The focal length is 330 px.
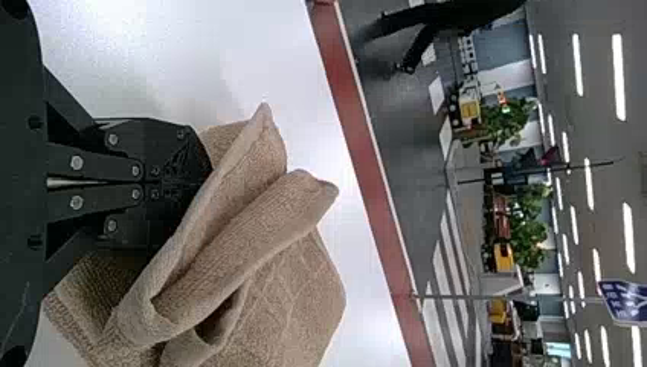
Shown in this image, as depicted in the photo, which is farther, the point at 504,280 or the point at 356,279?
the point at 504,280

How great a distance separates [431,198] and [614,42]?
137.77 inches

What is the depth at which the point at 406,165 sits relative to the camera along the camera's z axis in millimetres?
4062

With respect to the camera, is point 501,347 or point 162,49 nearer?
point 162,49

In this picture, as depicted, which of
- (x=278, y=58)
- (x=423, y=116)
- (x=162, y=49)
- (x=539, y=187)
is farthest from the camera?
(x=539, y=187)

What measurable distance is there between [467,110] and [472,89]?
0.907 m

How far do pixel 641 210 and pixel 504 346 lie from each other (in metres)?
4.607

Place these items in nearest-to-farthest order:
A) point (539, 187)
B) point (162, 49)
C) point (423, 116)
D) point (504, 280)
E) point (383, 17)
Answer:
point (162, 49) < point (383, 17) < point (423, 116) < point (504, 280) < point (539, 187)

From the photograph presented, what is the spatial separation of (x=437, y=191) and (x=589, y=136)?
4.135m

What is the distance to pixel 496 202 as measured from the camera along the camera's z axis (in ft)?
39.952

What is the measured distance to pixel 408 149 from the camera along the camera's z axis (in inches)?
166.85

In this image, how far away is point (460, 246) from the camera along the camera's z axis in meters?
6.324

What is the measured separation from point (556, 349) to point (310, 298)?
47.145 ft

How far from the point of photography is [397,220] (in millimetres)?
3413

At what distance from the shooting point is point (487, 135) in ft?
26.610

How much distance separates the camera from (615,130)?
5.395m

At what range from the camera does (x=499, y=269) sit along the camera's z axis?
7757 millimetres

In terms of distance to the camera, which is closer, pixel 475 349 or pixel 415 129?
pixel 415 129

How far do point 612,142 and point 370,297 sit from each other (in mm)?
7123

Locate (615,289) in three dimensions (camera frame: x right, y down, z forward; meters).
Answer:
(2.321, 0.855, 2.602)

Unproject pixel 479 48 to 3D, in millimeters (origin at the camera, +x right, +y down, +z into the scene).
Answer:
(6257, -5361, 13145)

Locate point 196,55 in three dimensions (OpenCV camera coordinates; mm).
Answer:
(-104, -103, 268)

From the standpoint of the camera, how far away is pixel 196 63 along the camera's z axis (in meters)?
0.267
